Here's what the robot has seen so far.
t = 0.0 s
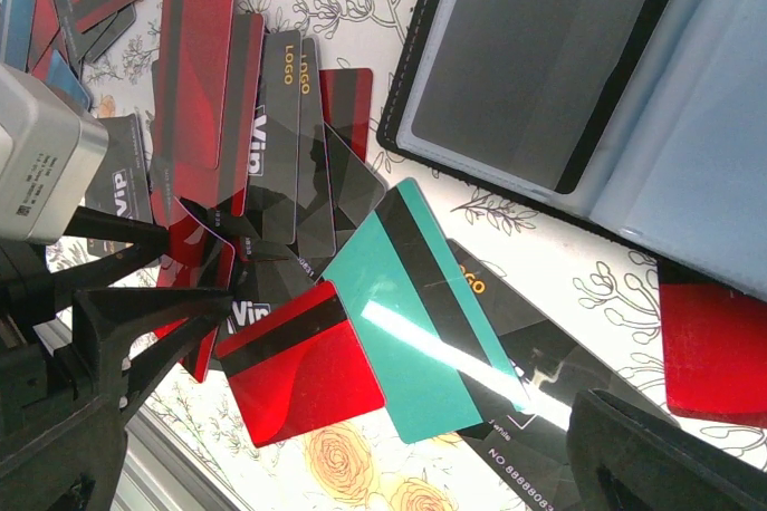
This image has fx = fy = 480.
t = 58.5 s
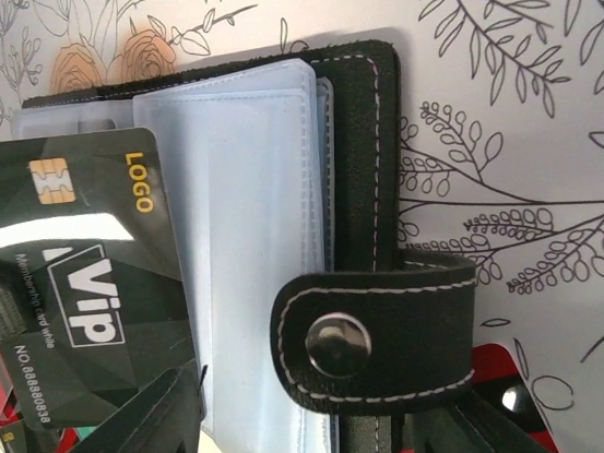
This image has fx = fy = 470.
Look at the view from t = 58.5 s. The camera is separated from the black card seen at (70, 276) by 12.3 centimetres.
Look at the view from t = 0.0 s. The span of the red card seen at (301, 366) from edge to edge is 5.4 centimetres.
